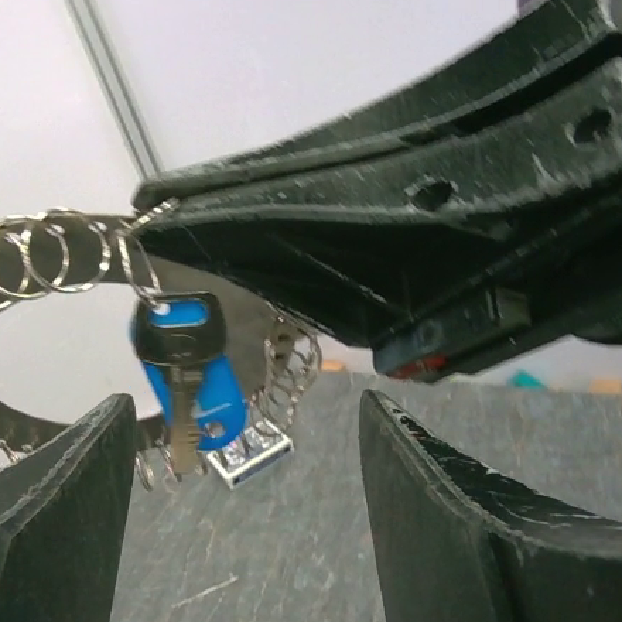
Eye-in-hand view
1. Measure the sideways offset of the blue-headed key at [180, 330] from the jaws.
1.8 centimetres left.
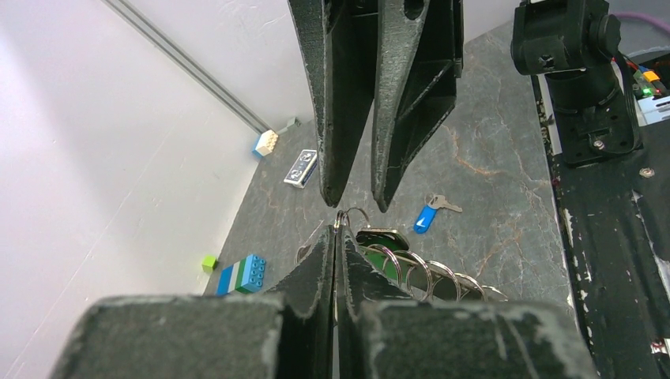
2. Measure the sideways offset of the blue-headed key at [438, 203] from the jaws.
14.2 centimetres right.
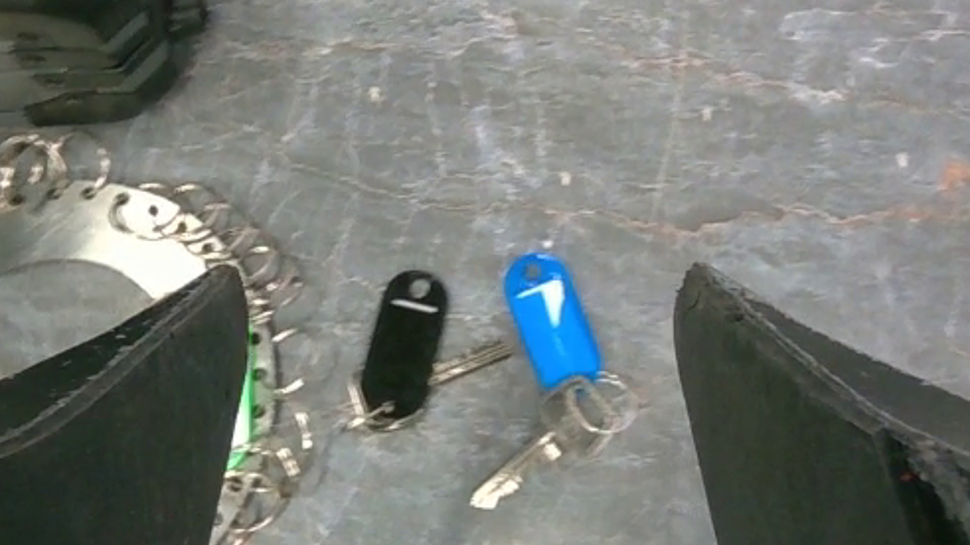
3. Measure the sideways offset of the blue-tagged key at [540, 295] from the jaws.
2.5 centimetres right.
